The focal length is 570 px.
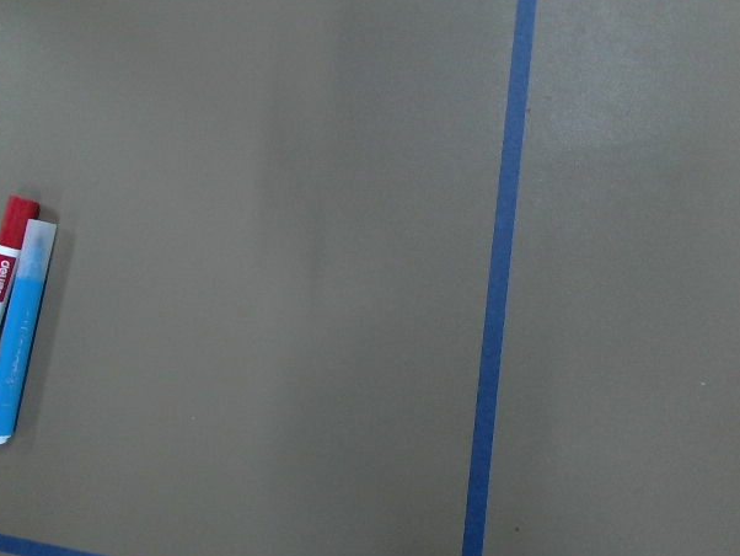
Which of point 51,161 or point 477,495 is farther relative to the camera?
point 51,161

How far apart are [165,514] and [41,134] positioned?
245 mm

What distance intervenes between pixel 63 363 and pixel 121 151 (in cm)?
13.2

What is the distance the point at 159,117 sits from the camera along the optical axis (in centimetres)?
34.4

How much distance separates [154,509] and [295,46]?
0.278 m

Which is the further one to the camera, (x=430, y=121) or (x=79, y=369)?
(x=79, y=369)

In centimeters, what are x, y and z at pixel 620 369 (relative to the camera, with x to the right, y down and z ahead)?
(12.5, 4.6, 28.3)

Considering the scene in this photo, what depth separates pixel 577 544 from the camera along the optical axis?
279 mm

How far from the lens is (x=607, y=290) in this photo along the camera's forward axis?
28.8cm

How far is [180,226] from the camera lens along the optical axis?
335 millimetres

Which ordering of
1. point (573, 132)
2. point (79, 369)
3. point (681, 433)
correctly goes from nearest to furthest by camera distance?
point (681, 433) < point (573, 132) < point (79, 369)

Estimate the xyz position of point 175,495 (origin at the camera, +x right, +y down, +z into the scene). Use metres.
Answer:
(-0.109, 0.122, 0.319)

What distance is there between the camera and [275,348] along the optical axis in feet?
1.039

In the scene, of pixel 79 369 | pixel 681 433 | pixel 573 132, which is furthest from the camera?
pixel 79 369

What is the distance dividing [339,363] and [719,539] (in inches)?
8.00

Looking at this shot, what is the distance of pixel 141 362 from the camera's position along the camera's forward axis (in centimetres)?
33.0

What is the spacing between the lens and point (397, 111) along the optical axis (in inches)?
12.49

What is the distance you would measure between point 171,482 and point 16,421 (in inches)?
4.16

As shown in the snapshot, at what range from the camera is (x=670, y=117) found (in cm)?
29.0

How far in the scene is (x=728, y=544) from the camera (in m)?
0.267

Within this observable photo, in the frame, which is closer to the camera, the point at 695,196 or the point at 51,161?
the point at 695,196

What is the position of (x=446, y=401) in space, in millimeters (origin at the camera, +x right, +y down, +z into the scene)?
(40, 65, 297)

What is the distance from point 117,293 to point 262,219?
9.9 centimetres
